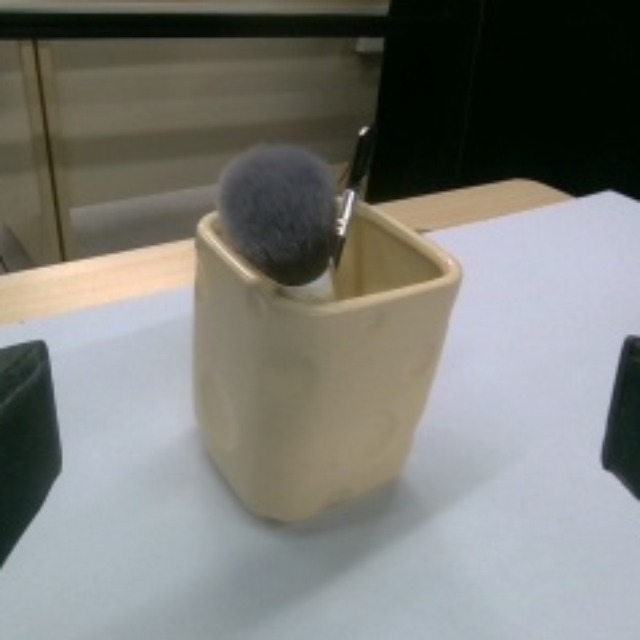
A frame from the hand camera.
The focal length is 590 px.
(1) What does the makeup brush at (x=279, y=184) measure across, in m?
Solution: 0.030 m
